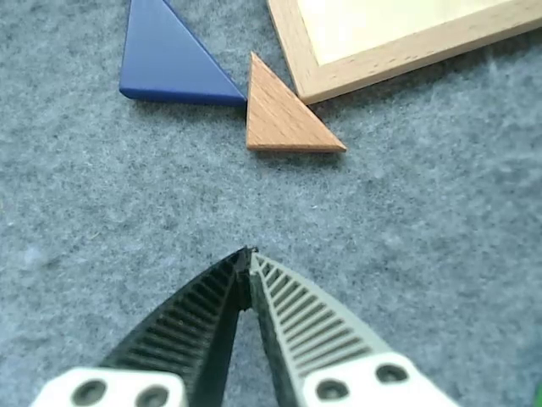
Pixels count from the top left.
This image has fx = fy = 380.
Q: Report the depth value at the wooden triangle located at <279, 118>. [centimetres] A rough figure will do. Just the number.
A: 13
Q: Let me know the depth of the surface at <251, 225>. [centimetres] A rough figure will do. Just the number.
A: 14
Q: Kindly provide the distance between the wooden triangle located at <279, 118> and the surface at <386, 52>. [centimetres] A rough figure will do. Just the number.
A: 4
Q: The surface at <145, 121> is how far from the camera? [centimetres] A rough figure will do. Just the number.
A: 15
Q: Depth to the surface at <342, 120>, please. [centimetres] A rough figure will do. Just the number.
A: 14
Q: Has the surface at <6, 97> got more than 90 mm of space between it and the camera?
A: yes
